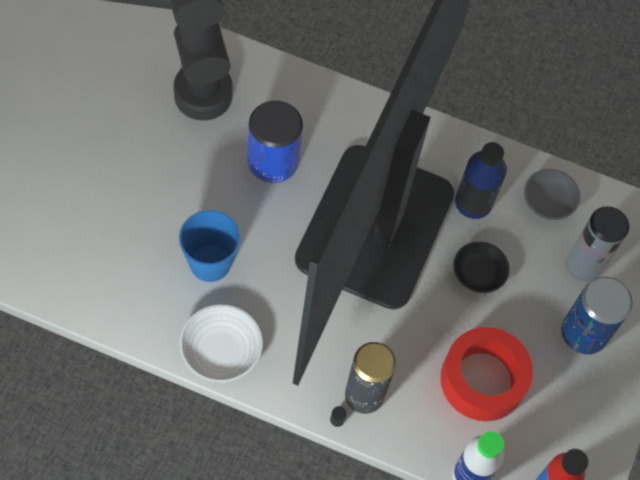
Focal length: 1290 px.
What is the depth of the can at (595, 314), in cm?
167.7
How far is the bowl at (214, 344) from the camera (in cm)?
170.4
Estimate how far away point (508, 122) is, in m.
2.837
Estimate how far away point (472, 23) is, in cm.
294.5
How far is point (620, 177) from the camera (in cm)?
279.7
